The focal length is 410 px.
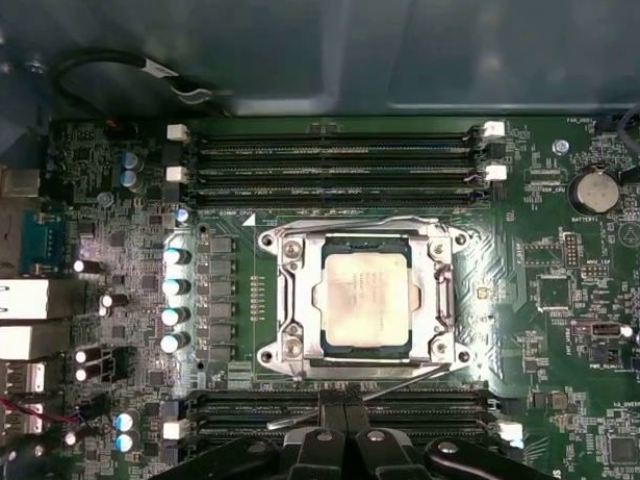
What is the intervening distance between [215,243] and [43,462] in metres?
0.129

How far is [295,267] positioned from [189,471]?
0.114m

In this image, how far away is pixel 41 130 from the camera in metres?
0.168

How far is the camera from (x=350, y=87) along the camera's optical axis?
18.4cm

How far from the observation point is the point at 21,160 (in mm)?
190

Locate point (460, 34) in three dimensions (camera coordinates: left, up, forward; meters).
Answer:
(-0.049, 0.072, 0.145)

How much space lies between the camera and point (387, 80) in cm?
17.8

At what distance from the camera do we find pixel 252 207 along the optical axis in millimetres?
203

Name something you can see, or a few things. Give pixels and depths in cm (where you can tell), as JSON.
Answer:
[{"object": "thin wire locking lever", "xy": [403, 383]}, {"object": "thin silver-grey metal cpu cover", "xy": [440, 296], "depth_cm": 19.3}]

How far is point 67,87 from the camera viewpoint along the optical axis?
0.167 m

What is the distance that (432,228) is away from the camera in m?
0.200

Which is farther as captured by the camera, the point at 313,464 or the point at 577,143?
the point at 577,143

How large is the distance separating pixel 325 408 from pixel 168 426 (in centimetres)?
7.9

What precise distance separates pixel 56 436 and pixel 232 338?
0.310 feet

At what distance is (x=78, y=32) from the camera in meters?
0.141

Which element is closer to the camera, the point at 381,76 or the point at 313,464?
the point at 313,464

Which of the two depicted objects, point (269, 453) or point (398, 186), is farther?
point (398, 186)

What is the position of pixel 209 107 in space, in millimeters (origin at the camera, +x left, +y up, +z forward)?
(54, 65, 202)
